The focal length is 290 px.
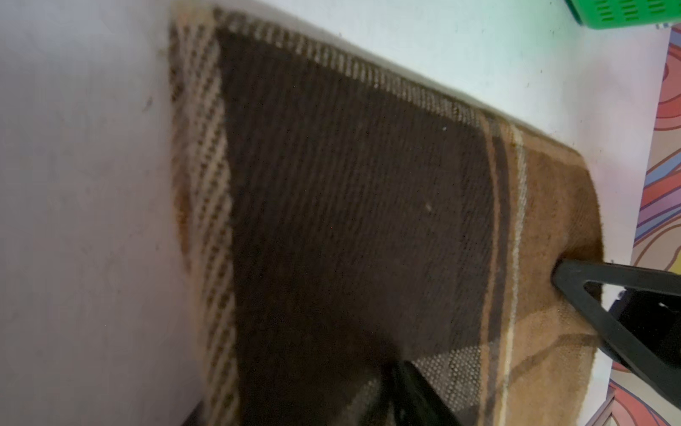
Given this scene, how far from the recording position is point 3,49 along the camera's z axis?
0.05 metres

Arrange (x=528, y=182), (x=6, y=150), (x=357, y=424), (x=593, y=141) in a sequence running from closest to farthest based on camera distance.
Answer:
1. (x=6, y=150)
2. (x=357, y=424)
3. (x=528, y=182)
4. (x=593, y=141)

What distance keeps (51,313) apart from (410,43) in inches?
5.71

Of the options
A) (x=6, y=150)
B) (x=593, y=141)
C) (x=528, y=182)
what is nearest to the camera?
(x=6, y=150)

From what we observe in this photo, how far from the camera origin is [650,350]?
176mm

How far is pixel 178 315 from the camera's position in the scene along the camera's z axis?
0.264 feet

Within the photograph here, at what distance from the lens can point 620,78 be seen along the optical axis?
0.33 metres

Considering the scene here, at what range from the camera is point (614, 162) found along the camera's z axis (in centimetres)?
35.4

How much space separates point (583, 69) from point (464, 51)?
18.0cm

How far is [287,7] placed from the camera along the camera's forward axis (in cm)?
8.7

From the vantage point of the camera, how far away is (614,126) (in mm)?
335

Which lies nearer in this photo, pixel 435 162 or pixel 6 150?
pixel 6 150

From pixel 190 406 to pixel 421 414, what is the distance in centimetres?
6.9

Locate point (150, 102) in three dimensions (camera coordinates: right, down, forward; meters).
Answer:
(-0.049, -0.027, 0.070)

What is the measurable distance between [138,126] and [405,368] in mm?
98

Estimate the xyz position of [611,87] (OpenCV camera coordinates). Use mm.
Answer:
(271, -118, 311)

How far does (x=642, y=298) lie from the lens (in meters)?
0.19

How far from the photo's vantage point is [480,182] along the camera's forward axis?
0.12 m

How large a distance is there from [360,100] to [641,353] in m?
0.21

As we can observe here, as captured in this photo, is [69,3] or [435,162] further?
[435,162]

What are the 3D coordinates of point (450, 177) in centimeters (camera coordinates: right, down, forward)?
(3.9, -1.2, 10.7)

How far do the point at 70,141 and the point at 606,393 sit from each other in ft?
2.35

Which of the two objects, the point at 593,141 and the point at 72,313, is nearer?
the point at 72,313
